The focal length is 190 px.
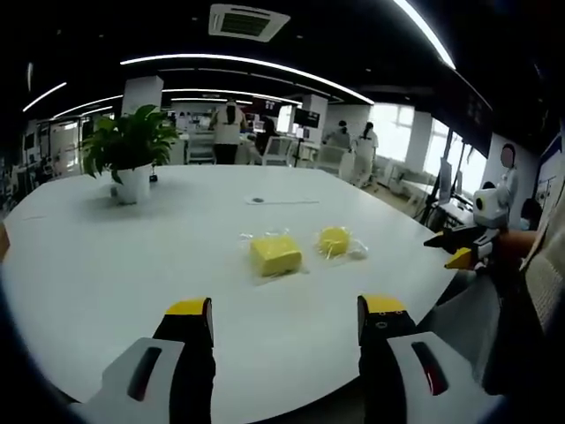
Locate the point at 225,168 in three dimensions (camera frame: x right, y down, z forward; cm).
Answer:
(-36.1, -26.4, 106.1)

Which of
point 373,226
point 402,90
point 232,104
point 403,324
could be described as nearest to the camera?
point 403,324

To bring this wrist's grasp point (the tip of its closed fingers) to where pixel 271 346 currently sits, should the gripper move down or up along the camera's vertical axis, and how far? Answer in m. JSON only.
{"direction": "down", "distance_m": 0.140}

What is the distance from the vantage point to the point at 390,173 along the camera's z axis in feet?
14.84

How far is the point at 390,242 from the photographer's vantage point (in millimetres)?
543

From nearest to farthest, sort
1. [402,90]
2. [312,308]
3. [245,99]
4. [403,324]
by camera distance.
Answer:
[403,324], [312,308], [402,90], [245,99]

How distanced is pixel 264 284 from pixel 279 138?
2.68 metres

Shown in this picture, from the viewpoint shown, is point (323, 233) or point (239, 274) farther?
point (323, 233)

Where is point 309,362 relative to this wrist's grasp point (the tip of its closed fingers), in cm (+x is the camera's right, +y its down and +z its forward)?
(3.5, 15.7, 7.2)

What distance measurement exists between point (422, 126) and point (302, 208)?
5.24 m

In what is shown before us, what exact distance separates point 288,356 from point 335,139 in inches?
156.84

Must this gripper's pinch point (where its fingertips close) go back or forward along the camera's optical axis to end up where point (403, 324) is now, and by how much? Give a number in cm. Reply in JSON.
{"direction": "back", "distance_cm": 6.7}

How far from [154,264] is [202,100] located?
270.63 inches

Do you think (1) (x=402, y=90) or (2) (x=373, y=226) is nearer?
(2) (x=373, y=226)

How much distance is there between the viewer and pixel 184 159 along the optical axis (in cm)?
268.0

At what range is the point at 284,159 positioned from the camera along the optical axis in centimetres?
300.4

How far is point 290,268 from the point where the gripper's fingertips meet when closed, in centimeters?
25.5

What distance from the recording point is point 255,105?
3.09 metres

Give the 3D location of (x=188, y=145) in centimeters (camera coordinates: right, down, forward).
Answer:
(-160.0, -110.2, 263.9)

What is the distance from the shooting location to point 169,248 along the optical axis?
1.171 feet

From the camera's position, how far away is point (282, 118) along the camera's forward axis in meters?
6.46

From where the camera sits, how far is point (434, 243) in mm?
275

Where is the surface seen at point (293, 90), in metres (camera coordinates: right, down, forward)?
(0.293, -4.598, 5.989)

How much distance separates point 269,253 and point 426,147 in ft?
17.44

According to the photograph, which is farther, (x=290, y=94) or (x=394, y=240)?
(x=290, y=94)

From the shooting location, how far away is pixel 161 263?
0.31 m

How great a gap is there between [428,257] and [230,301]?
1.976 ft
